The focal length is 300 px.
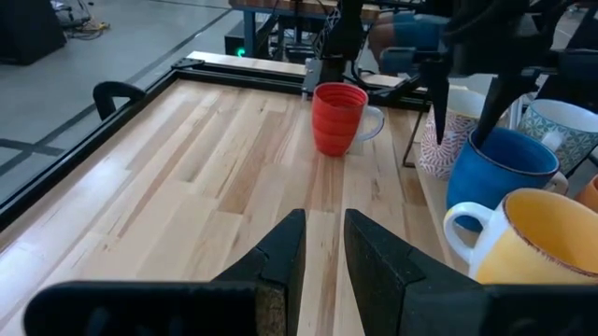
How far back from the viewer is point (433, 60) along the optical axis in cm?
29.4

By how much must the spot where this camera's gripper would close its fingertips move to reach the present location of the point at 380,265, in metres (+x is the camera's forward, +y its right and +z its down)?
(-0.039, 0.008, 0.003)

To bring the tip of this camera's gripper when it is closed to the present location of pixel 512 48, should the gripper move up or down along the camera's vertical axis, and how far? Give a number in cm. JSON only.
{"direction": "up", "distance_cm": 12.0}

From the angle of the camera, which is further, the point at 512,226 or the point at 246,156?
the point at 246,156

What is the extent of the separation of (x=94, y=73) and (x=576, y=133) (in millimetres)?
3233

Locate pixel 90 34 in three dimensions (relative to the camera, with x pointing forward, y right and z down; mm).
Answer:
(3372, -2376, -1540)

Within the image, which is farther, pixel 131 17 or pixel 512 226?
pixel 131 17

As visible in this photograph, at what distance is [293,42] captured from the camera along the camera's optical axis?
105.03 inches

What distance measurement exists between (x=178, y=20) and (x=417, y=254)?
471.0 centimetres

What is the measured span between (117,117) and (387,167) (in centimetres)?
48.9

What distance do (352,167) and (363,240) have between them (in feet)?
1.431

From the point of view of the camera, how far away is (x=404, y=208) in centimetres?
44.5

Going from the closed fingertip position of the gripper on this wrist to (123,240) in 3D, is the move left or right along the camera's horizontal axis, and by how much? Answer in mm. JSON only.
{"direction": "left", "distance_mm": 227}

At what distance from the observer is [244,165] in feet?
1.619

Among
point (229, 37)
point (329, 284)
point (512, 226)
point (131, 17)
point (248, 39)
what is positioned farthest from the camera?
point (131, 17)

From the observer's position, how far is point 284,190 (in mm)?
456

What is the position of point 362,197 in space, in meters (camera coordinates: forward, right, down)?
(0.458, 0.092, 0.041)

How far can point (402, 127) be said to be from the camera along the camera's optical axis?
2.047 feet

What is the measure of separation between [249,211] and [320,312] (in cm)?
16.6

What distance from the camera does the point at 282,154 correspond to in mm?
524

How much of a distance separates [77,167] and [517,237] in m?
0.558

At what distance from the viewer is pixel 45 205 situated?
1.306ft

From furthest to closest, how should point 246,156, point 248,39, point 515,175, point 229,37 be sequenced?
point 229,37, point 248,39, point 246,156, point 515,175

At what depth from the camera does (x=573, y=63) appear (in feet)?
0.812

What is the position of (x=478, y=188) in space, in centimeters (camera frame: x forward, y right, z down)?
(31.4, 18.6, 1.8)

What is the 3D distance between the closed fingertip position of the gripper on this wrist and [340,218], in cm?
31.9

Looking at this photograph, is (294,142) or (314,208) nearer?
(314,208)
